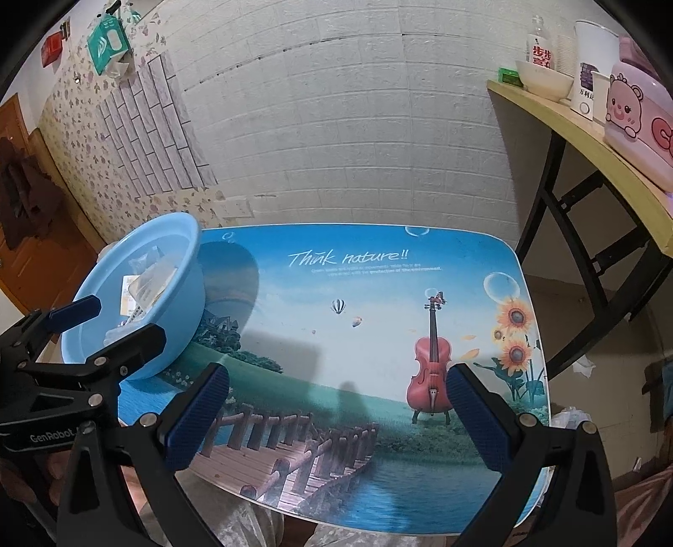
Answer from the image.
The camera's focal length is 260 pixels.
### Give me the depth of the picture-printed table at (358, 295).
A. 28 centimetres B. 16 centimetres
A

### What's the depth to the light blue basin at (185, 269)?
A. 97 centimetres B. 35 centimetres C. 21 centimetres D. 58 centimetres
C

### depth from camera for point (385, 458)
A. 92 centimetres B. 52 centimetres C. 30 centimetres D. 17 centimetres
D

